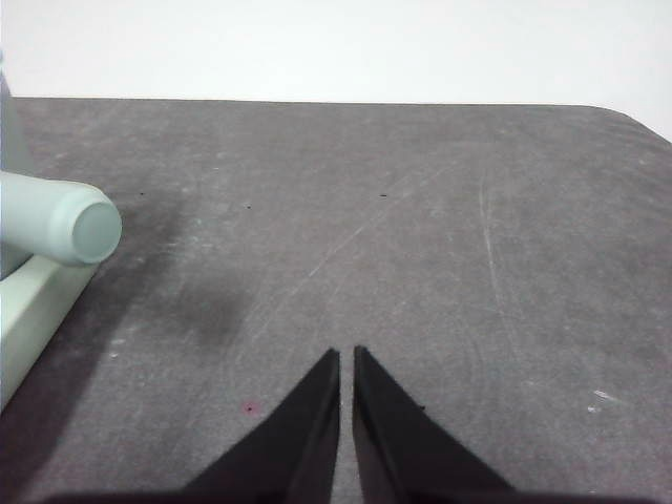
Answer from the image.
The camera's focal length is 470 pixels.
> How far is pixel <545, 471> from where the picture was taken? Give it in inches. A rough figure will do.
The depth is 9 in.
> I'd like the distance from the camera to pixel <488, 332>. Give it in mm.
Maybe 299 mm.
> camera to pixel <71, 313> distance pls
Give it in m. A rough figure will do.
Estimated at 0.30 m.
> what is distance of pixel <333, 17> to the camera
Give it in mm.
I'd estimate 616 mm.
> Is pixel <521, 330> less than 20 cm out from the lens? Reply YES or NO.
NO
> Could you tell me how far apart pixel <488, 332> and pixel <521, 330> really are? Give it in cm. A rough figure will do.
~2 cm
